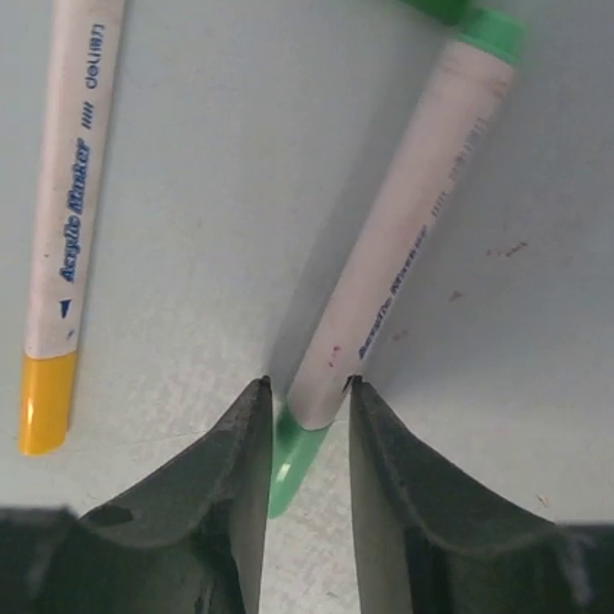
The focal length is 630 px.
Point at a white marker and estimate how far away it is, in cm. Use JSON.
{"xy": [467, 88], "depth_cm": 11.7}
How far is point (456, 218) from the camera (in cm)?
13.2
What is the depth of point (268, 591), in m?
0.18
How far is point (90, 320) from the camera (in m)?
0.15
